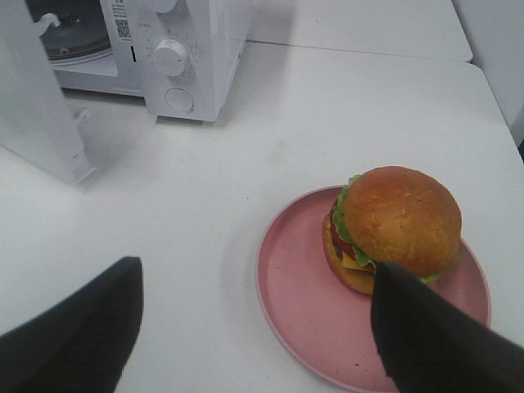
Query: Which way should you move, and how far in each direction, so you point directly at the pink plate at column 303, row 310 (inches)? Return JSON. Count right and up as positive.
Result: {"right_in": 1.6, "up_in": -6.5}
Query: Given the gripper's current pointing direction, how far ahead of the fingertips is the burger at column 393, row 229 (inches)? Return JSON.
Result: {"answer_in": 6.9}
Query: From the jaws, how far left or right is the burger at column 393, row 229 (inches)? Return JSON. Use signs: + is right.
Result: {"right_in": 4.1}
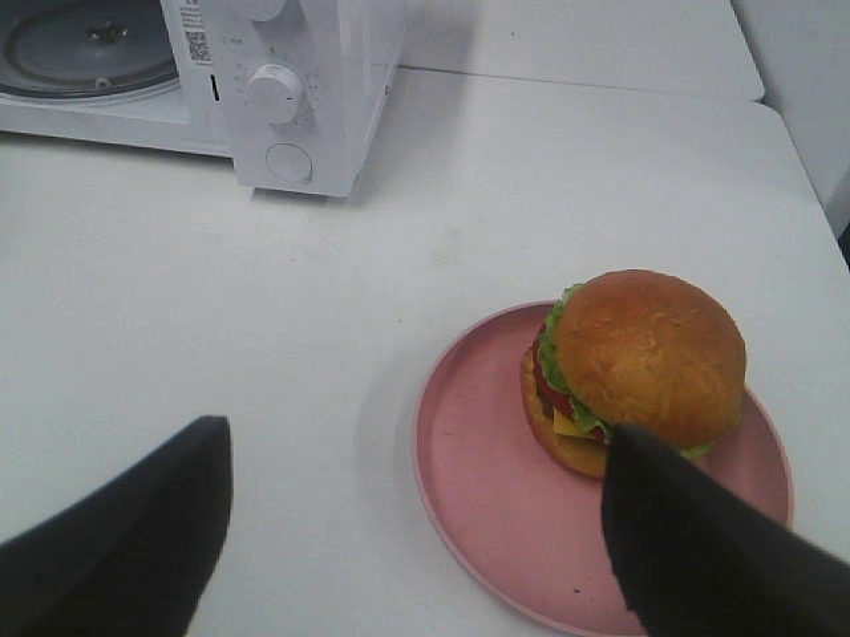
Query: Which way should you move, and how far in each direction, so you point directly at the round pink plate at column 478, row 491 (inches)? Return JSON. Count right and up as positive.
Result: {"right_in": 1.3, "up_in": -6.4}
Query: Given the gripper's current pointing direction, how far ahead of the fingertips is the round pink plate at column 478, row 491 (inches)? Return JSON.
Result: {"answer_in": 8.0}
